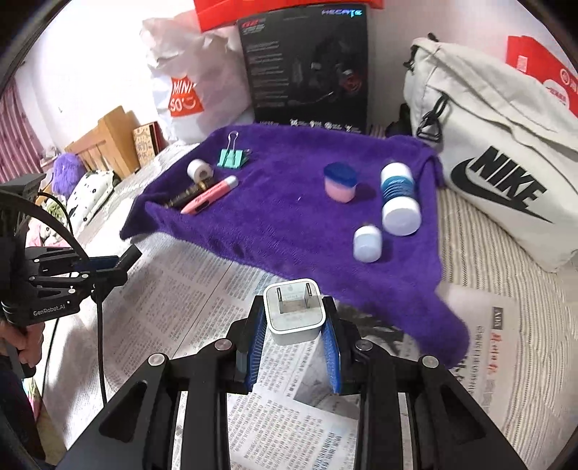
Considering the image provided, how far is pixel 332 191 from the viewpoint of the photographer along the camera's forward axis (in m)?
0.224

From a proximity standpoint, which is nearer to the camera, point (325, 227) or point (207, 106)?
point (325, 227)

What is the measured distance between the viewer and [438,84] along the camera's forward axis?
6.42 inches

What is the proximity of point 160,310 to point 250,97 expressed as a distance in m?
0.385

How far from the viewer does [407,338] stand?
13.9 cm

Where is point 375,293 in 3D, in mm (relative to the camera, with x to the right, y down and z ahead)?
(53, 30, 136)

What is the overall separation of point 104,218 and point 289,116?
0.386 metres

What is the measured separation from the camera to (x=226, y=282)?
0.188 m

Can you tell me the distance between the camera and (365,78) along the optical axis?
0.244 meters

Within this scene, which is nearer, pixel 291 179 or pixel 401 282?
pixel 401 282

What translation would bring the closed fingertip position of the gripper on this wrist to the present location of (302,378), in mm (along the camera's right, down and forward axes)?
(4, 54, 4)

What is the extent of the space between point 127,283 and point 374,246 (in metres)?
0.258

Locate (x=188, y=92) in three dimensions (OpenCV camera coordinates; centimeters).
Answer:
(-17.9, -25.7, 27.6)

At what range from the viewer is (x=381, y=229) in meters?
0.201

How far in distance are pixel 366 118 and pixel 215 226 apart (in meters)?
0.284

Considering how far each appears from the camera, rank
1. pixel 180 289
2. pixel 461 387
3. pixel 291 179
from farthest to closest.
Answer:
pixel 291 179
pixel 180 289
pixel 461 387

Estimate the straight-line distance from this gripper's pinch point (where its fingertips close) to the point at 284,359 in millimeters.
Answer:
47

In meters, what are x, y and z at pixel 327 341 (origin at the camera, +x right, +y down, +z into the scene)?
(0.014, 0.041, 0.090)

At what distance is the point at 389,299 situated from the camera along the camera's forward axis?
0.435 feet

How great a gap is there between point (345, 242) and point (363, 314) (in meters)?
0.068

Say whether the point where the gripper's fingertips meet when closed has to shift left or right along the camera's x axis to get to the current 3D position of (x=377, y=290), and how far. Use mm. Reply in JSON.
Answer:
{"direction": "right", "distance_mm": 52}

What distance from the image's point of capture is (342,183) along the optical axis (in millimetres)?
207

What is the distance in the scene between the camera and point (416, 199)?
0.181 metres

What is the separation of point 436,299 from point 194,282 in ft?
0.646

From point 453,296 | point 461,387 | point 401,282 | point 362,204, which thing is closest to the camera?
point 461,387

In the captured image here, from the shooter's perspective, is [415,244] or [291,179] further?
[291,179]

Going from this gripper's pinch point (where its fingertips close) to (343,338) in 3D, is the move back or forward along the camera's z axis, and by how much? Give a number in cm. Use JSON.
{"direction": "back", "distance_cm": 4.7}
